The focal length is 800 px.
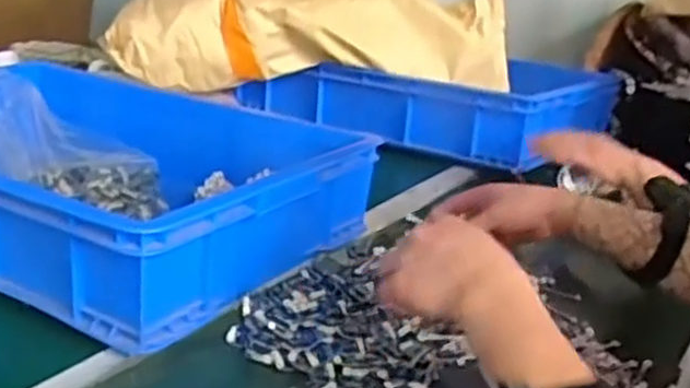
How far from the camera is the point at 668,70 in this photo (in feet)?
5.418

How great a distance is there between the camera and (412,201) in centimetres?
109.0

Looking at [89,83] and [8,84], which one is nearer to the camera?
[8,84]

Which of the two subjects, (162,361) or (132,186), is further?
(132,186)

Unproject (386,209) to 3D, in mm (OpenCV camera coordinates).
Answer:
(54, 21, 1075)

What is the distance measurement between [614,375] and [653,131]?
0.835 m

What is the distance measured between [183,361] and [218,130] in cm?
48.9

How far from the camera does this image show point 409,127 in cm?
132.0

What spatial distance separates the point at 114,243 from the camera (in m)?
0.615

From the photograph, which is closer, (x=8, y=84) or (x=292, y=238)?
(x=292, y=238)

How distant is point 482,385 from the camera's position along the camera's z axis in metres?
0.460

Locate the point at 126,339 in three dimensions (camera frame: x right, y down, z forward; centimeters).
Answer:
(-18.0, 12.0, 64.2)

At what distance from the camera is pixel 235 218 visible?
702mm

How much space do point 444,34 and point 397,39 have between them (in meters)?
0.105

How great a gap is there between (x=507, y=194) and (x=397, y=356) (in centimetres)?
28.7

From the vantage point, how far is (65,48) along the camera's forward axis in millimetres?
1668

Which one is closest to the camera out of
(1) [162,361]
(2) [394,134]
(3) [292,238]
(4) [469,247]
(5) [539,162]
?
(4) [469,247]

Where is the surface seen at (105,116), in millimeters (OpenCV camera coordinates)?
(-347, -113, 1133)

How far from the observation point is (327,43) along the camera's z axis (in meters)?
1.309

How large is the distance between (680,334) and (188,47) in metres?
0.827

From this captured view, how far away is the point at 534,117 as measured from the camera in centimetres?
123.3

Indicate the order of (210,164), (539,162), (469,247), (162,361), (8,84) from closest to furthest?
(469,247) < (162,361) < (8,84) < (210,164) < (539,162)

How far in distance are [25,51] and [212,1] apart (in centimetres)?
58.7
